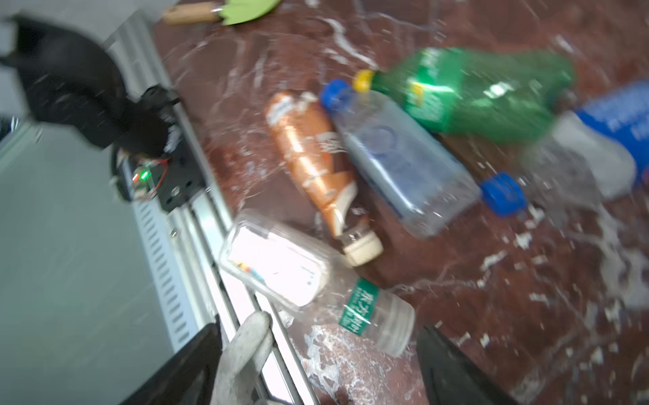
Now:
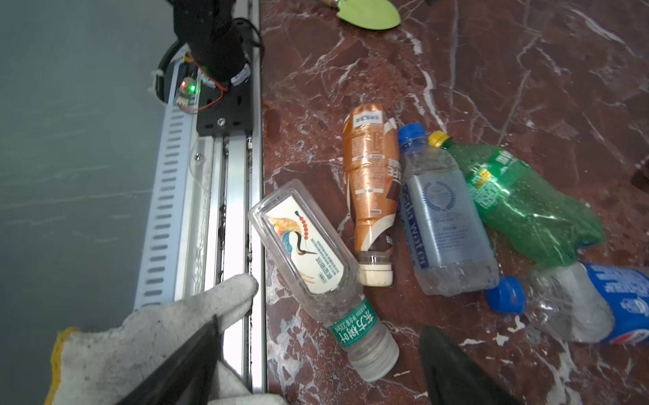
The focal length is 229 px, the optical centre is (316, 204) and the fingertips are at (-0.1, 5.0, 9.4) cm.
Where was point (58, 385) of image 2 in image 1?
out of view
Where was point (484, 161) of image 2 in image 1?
[411, 76]
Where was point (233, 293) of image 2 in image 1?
[250, 335]
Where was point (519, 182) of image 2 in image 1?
[459, 72]
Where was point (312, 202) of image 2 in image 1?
[268, 220]
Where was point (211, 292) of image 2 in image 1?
[232, 346]
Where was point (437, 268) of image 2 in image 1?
[411, 215]
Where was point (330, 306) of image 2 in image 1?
[326, 307]
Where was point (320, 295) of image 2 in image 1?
[310, 304]
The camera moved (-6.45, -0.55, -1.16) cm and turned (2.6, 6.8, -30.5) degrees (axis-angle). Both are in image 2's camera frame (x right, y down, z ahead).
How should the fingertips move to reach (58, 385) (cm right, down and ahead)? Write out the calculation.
Same point in image 1: out of view, so can't triangulate
Estimated depth ≈ 19.3 cm
Right of the camera ≈ -22.0 cm
Down from the camera ≈ 14.5 cm
Offset = (right, down, depth) − fingertips = (-22.0, 14.5, 19.3) − (-0.1, 5.0, 9.4) = (-21.9, 9.5, 9.9) cm
If I closed now, would that point be between the fingertips? no
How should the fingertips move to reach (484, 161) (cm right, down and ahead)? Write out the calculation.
Same point in image 1: (411, 76)
Lens distortion: small, but non-square pixels can throw off triangulation
Estimated depth ≈ 21.6 cm
Right of the camera ≈ 16.0 cm
Down from the camera ≈ -3.8 cm
Offset = (right, down, depth) − fingertips = (16.0, -3.8, 21.6) − (-0.1, 5.0, 9.4) = (16.1, -8.8, 12.2) cm
If I closed now, would that point be between the fingertips? no
